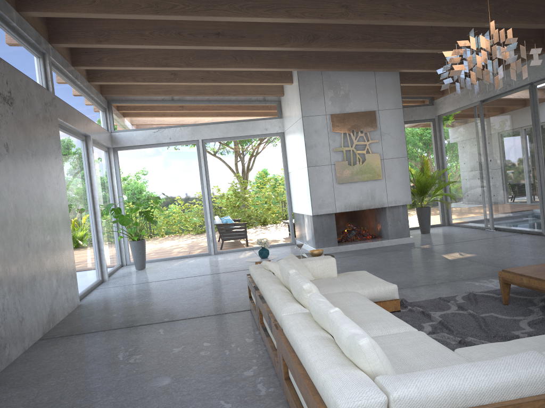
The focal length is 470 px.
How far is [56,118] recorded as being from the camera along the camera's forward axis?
260 inches

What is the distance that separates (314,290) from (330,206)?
237 inches

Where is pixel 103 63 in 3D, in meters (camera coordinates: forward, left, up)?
(7.96, 2.85, 2.37)

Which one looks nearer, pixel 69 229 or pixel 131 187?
pixel 69 229

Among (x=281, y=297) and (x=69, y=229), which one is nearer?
(x=281, y=297)

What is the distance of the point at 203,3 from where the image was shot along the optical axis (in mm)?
5863

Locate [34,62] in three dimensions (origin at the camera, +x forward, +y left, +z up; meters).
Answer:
(6.26, 3.15, 1.88)

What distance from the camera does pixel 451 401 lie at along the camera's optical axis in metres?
1.80

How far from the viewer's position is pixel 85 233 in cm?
797

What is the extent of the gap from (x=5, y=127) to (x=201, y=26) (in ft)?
10.9

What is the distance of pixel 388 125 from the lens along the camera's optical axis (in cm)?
931

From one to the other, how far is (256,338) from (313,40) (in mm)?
4830

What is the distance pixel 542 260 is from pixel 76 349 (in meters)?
5.86

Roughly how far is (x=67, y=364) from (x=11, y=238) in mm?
1426

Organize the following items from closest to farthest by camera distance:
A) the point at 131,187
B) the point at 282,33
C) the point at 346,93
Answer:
1. the point at 282,33
2. the point at 346,93
3. the point at 131,187

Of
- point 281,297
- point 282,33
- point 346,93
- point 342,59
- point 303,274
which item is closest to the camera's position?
point 281,297

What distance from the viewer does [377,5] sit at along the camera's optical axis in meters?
6.18

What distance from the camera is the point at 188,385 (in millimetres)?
3387

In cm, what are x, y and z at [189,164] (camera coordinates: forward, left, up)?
(1090, 191, 92)

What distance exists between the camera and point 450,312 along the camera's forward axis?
4.44 m

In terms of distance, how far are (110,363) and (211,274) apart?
4.16 m

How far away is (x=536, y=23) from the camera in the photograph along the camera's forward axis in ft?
21.3

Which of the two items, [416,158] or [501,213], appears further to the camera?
[416,158]
